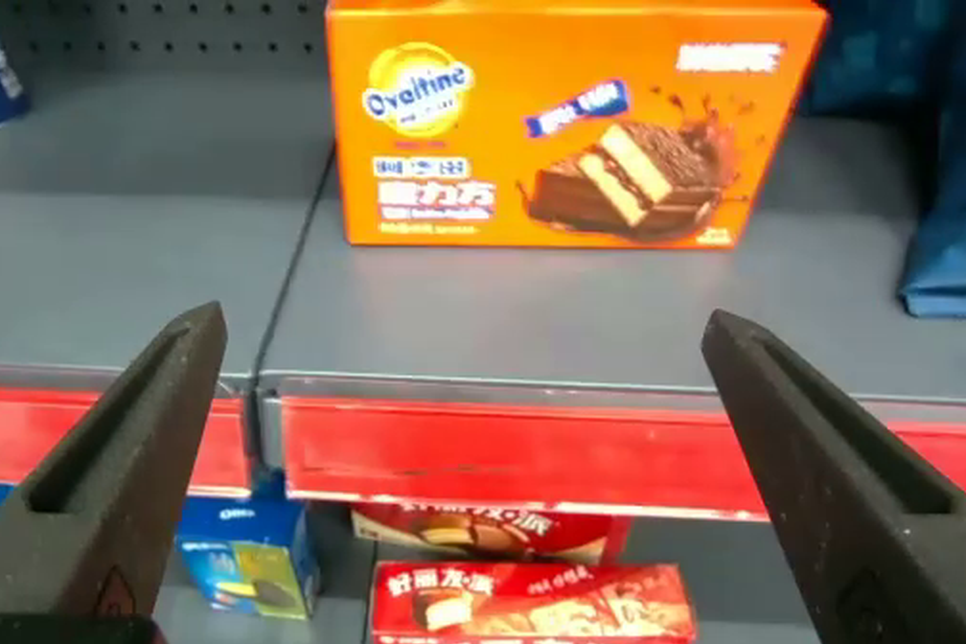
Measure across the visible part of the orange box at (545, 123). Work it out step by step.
Real span ≈ 18.5 cm
Edges: (336, 123), (782, 123)
Apparent span = 782 - 336 = 446 px
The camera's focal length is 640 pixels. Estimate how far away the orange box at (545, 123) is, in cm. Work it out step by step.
Distance = focal length * real span / apparent span = 640 * 18.5 / 446 = 26.5 cm
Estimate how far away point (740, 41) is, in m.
0.24
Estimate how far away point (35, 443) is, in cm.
24.9
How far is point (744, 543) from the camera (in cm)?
62.2
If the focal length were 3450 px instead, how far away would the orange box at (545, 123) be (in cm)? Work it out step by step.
Distance = focal length * real span / apparent span = 3450 * 18.5 / 446 = 143.1 cm
